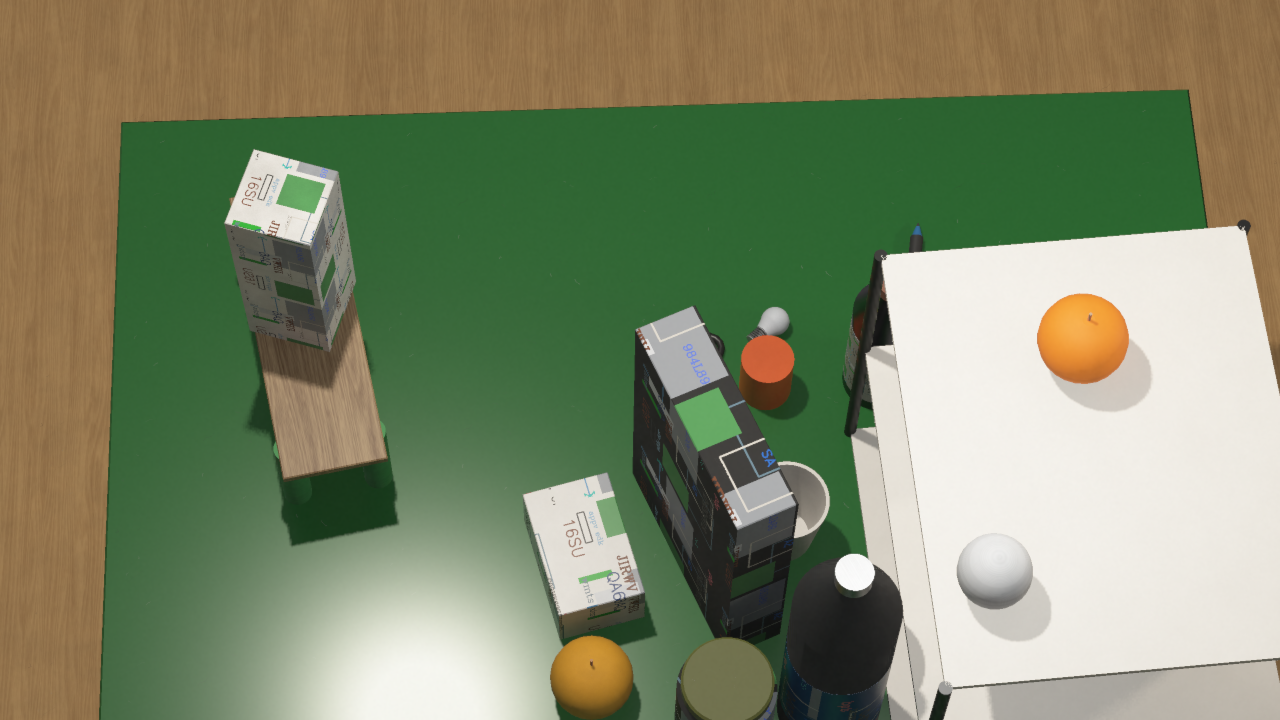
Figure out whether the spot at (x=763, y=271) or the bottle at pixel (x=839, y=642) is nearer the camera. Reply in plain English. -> That's the bottle at pixel (x=839, y=642).
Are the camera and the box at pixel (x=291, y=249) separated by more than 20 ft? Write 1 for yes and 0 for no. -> 0
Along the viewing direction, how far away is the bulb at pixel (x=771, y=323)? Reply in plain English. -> The bulb at pixel (x=771, y=323) sits about 9.0 ft away.
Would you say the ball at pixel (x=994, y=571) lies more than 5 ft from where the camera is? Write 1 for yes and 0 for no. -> 1
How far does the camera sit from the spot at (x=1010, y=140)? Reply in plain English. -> Estimated at 9.3 ft.
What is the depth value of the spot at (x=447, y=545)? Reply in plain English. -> It's about 8.7 ft away.
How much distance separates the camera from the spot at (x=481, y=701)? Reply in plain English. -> It's 8.5 ft away.
